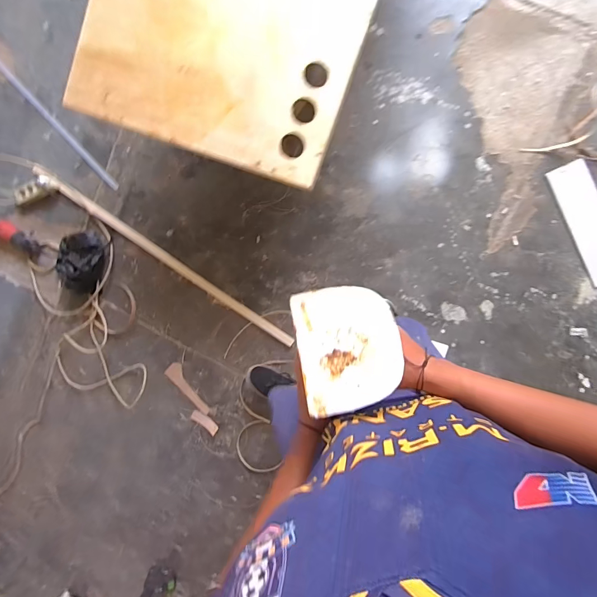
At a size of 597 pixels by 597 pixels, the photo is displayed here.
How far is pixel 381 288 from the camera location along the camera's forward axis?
1335 millimetres

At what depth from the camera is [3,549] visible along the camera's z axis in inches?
68.10

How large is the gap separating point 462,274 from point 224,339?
37.08 inches

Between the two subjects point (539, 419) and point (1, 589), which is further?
point (1, 589)

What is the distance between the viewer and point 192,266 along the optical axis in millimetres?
1419

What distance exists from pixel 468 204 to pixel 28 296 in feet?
6.208

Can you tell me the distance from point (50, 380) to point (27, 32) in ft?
4.886

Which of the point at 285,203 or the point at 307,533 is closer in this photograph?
the point at 307,533

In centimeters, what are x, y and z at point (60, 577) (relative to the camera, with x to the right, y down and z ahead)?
(-120.9, 141.6, 179.3)

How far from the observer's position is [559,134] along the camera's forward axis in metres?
1.217

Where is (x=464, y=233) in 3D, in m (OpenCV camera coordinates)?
(0.601, -0.234, 1.280)

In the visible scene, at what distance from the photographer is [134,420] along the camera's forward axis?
1.533m

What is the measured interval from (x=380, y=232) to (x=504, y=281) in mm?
479

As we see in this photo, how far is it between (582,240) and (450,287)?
1.529 ft

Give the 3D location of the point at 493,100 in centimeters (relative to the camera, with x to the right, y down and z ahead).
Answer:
(68.3, -69.5, 123.8)

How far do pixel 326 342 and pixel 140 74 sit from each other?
89.2cm

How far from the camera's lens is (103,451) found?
1593 mm

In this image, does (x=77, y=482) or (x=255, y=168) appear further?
(x=77, y=482)

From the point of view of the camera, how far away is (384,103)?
4.220ft

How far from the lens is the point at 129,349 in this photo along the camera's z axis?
1494mm

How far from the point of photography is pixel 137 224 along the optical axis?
4.790 feet

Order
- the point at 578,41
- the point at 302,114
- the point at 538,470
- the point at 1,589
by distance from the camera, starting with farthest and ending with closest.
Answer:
the point at 1,589 > the point at 578,41 > the point at 302,114 > the point at 538,470

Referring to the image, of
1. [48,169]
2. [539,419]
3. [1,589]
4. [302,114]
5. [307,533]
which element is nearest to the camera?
[307,533]
